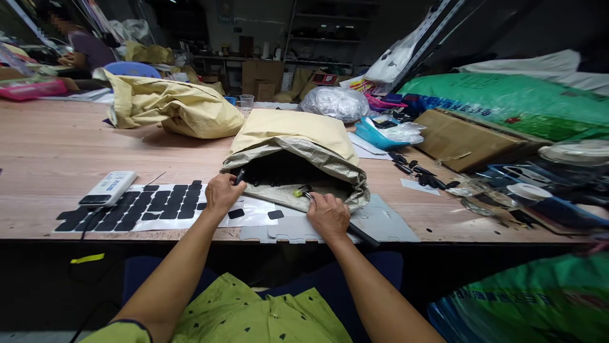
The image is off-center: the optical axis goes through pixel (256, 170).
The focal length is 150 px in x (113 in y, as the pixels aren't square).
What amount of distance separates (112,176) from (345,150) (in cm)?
68.4

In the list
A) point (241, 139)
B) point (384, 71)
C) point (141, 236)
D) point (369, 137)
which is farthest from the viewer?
point (384, 71)

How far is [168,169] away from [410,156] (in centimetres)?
99.9

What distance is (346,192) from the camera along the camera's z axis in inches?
18.53

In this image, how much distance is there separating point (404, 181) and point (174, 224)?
0.755 meters

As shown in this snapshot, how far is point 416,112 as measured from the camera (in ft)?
3.010

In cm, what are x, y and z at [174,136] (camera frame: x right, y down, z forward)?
(-38.1, -20.8, 68.8)

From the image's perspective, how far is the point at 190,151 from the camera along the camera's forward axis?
601mm

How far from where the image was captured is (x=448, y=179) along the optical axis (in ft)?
1.840

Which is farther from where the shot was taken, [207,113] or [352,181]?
[207,113]

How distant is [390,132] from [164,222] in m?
0.965

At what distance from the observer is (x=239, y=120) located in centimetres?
68.1

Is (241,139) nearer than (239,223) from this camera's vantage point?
No

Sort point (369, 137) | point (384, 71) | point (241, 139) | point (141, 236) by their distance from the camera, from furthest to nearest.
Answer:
point (384, 71) → point (369, 137) → point (241, 139) → point (141, 236)

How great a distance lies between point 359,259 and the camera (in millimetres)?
272

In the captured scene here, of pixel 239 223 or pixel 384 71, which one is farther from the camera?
pixel 384 71

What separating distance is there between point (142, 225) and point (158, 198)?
0.317 feet

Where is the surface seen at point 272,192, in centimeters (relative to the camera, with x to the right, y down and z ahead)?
(4.5, 8.5, 42.9)

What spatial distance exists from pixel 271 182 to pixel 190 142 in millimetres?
442

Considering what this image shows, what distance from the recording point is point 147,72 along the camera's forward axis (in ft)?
3.706

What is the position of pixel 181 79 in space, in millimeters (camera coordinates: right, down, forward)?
(-1044, -1682, 2053)

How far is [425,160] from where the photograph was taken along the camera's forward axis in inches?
25.32

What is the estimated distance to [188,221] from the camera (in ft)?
1.208
